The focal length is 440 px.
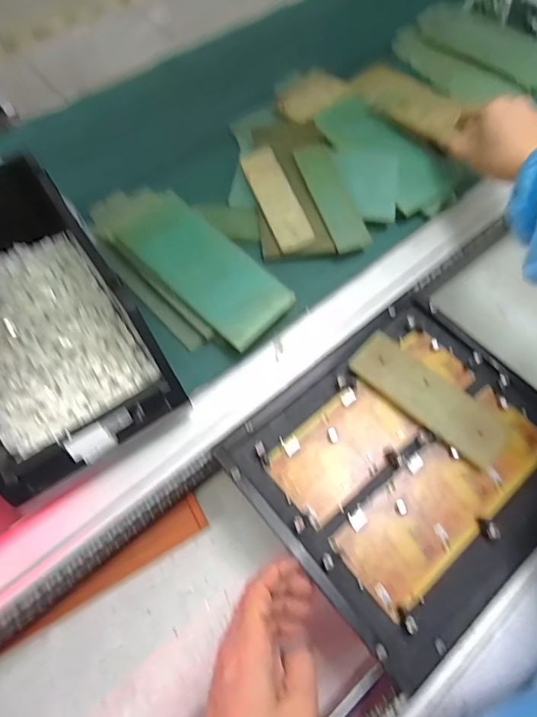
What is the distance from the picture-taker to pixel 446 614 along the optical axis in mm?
342

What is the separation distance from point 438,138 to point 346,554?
457 millimetres

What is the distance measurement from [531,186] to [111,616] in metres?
0.56

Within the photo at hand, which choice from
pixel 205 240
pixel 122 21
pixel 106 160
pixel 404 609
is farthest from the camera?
pixel 122 21

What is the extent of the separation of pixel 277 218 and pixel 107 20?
1.88 metres

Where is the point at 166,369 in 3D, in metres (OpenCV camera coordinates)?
(-0.084, 0.009, 0.363)

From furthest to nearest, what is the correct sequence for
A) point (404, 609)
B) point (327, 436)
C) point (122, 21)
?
point (122, 21), point (327, 436), point (404, 609)

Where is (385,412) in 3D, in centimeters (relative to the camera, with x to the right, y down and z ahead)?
(10.9, 5.0, 41.6)

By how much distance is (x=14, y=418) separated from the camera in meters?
0.37

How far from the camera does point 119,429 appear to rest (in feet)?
1.18

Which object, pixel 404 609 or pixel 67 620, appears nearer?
pixel 404 609

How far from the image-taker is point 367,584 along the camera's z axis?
13.86 inches

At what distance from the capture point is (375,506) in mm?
380

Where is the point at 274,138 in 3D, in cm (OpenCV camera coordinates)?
(0.7, -25.9, 52.4)

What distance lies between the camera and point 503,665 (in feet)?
1.05

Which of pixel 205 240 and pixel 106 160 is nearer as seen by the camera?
pixel 205 240

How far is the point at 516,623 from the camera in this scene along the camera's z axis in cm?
33.2

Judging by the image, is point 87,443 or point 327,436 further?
point 327,436

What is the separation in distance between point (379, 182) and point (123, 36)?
6.161 ft

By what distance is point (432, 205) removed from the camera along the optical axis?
1.688ft

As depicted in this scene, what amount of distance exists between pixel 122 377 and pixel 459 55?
650mm

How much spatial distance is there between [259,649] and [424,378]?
266mm

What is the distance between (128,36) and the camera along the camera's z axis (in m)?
1.84
